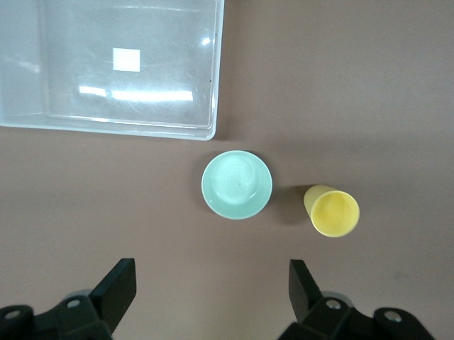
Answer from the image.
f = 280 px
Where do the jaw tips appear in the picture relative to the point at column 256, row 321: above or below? above
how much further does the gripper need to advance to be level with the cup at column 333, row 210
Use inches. 13.1 inches
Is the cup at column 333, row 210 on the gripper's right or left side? right
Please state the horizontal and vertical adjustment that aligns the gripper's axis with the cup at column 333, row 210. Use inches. right by 7.9 inches / down by 1.4 inches
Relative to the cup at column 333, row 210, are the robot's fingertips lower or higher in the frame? lower
